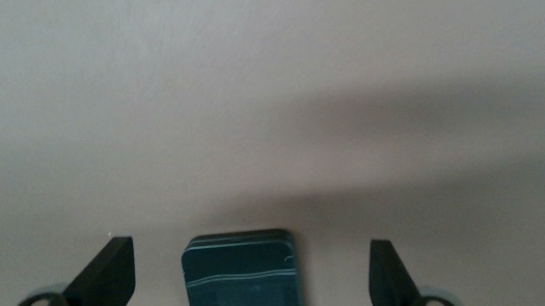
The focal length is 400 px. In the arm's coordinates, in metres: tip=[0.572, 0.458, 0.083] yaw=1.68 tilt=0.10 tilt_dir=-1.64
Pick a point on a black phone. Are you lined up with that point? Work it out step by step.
Black phone: at (243, 282)
Where the gripper would land: (277, 183)
Error right in the image ≈ -0.021 m
Error up in the image ≈ -0.059 m
Image right, in the arm's axes = (cos(yaw), sin(yaw)) = (cos(1.68), sin(1.68)) = (-0.109, 0.994)
Image up, in the arm's axes = (-sin(yaw), cos(yaw)) = (-0.994, -0.109)
Move = error right · image right + error up · image up = -0.021 · (-0.109, 0.994) + (-0.059) · (-0.994, -0.109) = (0.061, -0.014) m
New position = tip + move = (0.572, 0.458) + (0.061, -0.014) = (0.633, 0.444) m
Distance to move = √(0.061² + (-0.014)²) = 0.063 m
Lined up (within 0.02 m)? 0.063 ≥ 0.02, so no
